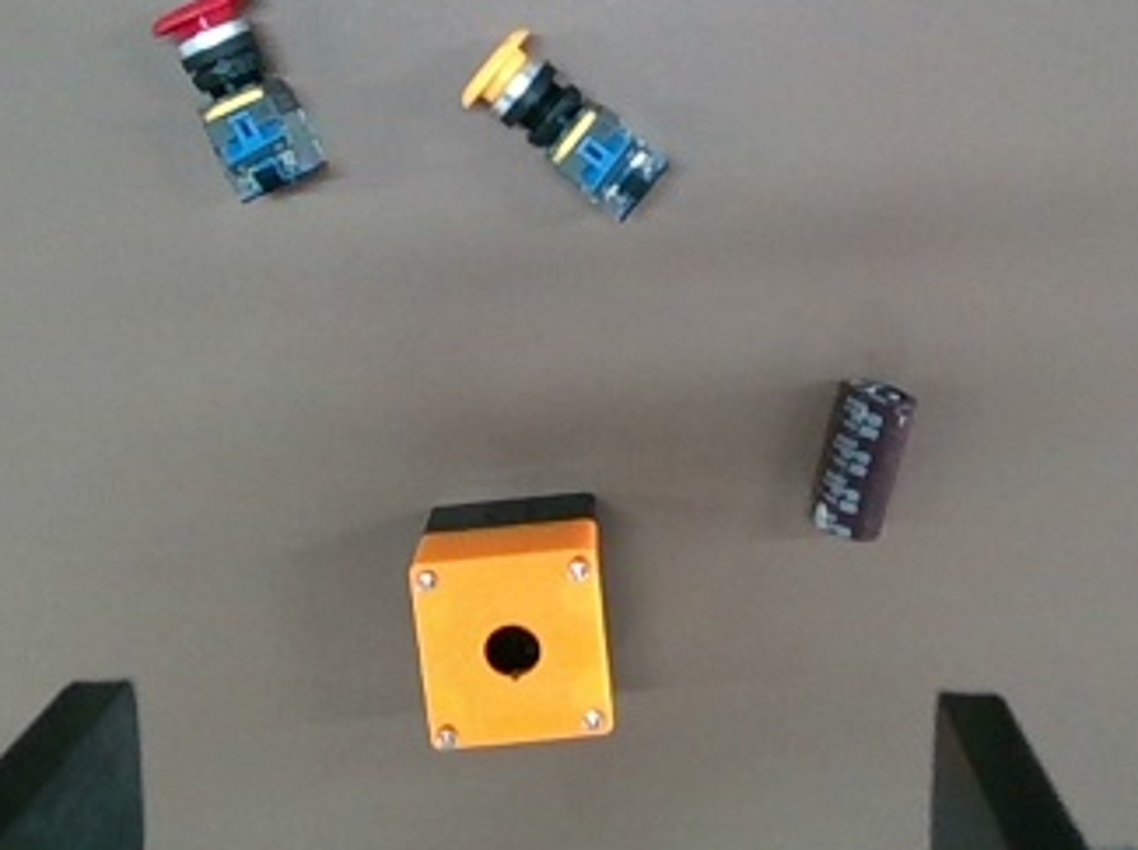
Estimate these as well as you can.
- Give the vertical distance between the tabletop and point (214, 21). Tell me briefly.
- Measured up from the tabletop, point (214, 21) is at 2.4 cm.
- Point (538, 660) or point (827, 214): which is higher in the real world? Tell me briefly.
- The one that's higher is point (538, 660).
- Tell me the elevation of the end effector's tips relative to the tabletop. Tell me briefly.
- The fingertips are 39.5 cm off the tabletop.
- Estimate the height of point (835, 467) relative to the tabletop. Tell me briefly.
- Measured up from the tabletop, point (835, 467) is at 1.6 cm.
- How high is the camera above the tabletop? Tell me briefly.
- The lens's height over the tabletop is 54.7 cm.
